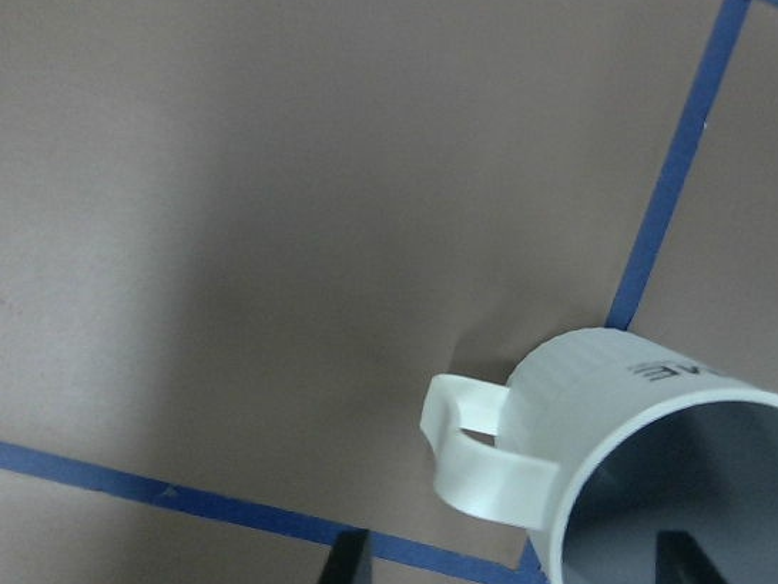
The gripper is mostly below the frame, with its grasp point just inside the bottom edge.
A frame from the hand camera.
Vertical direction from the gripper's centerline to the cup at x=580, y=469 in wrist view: up
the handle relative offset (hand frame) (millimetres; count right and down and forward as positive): -3, -18, +4
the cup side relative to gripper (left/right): right
